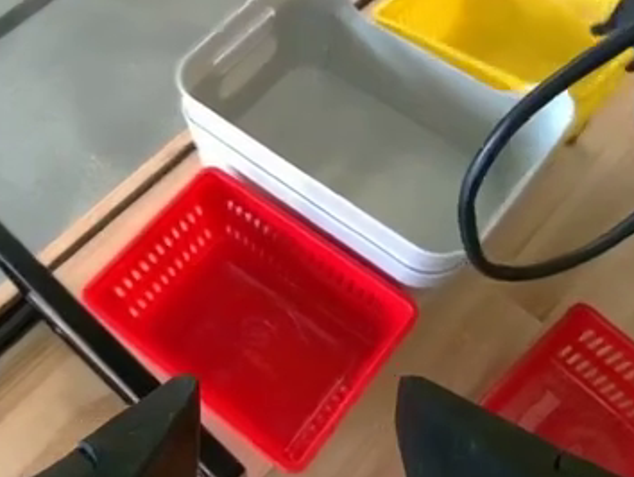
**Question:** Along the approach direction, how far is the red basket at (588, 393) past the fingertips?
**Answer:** Roughly 25.1 centimetres.

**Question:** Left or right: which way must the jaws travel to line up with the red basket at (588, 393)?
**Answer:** Right.

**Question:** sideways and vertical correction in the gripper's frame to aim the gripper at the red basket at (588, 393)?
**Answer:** Right by 21.4 centimetres, down by 13.6 centimetres.

